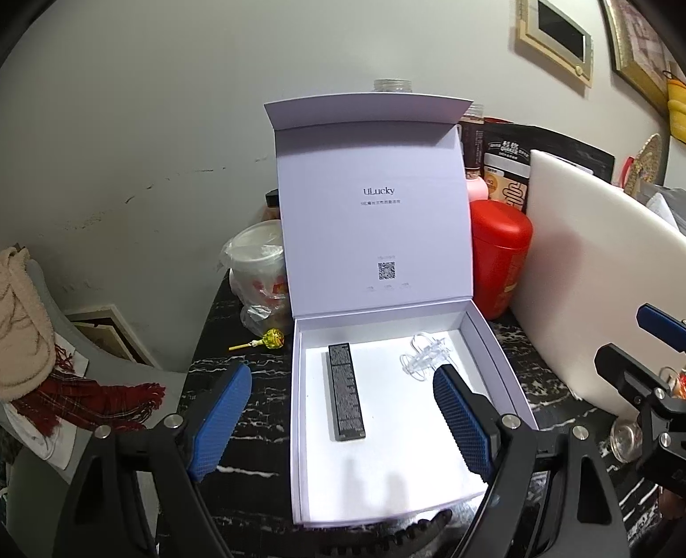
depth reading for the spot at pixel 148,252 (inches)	19.6
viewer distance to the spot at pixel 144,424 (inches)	19.2
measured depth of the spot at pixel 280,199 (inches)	11.3
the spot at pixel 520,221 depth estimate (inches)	11.1
